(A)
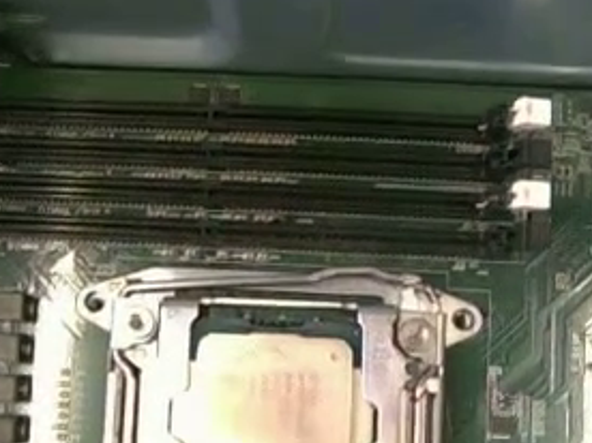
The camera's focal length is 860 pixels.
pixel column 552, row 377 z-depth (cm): 21.4
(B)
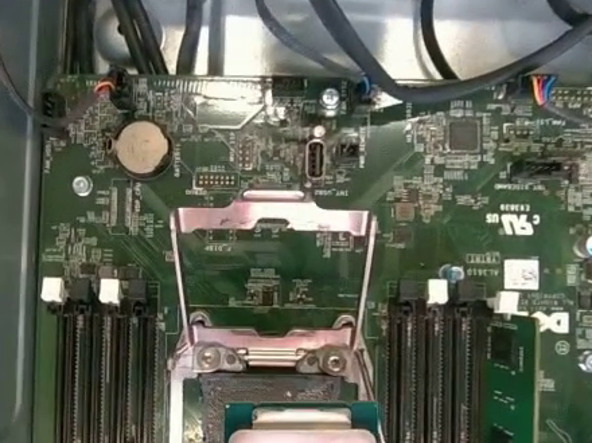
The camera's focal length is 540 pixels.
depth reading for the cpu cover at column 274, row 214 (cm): 20.3
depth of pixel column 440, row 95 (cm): 20.2
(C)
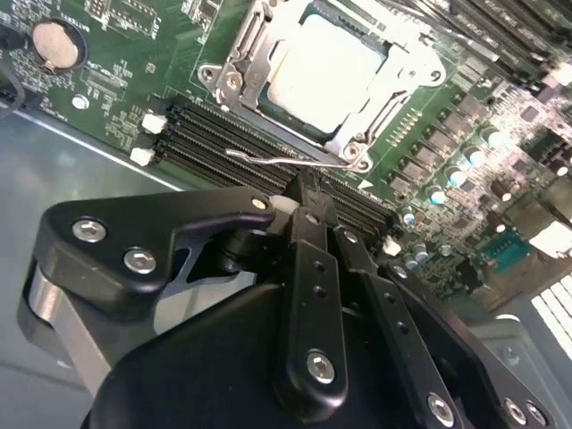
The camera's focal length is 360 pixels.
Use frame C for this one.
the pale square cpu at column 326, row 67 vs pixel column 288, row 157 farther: pixel column 288, row 157
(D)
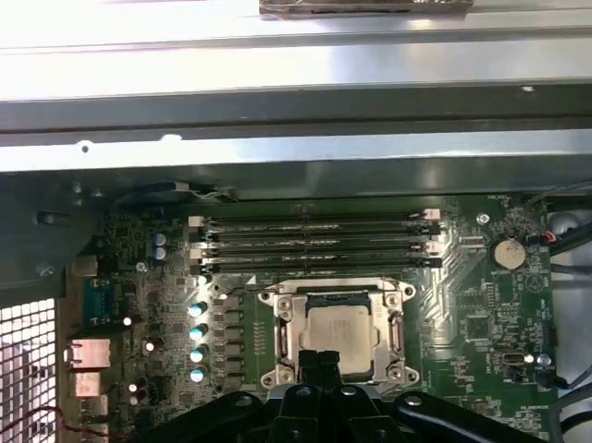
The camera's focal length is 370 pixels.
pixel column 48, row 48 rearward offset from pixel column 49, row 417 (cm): 7.8
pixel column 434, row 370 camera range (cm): 23.9
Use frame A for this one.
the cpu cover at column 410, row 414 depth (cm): 20.5
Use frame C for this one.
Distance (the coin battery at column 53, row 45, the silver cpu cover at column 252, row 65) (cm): 9.2
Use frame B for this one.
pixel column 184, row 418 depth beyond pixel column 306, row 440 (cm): 4.2
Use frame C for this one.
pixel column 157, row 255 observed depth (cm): 7.3
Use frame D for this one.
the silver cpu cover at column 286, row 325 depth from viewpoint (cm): 23.4
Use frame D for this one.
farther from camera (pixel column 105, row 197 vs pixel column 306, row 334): pixel column 306, row 334
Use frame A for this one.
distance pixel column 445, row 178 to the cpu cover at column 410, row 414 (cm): 6.1
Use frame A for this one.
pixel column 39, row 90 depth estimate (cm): 22.7
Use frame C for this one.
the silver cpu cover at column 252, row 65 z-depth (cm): 16.2
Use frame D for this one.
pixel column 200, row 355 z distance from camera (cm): 23.2
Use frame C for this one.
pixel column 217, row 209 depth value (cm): 9.8
